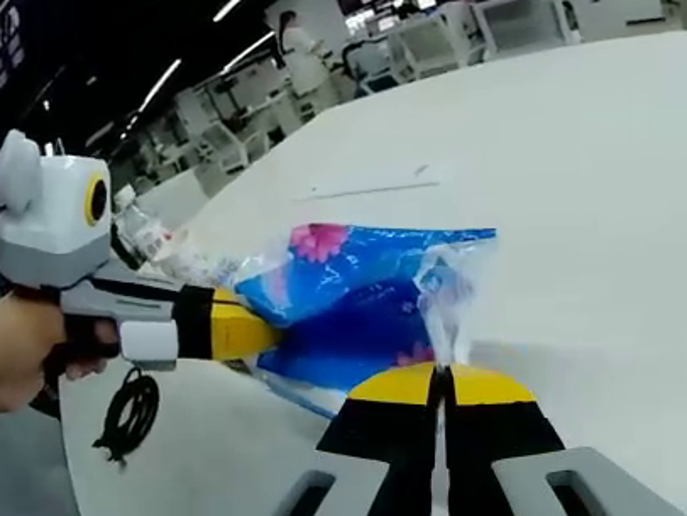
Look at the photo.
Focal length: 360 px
In terms of distance from the camera, by what margin does point 396,124 exceed point 357,369?

48.0 centimetres.

Which would the camera see as farther away: point 550,395 or point 633,176?

Point 633,176.

I'm trying to figure out if point 432,132 or point 285,427 is closer to the camera. Which?

Point 285,427.

Kindly provide the distance between point 396,124 and point 633,176.

48.9 centimetres.

Work out how far point 549,83 is from the camera's viewpoint.

47.0 centimetres.

Give me the direct distance from point 285,427 to point 357,369.

10.4 centimetres.

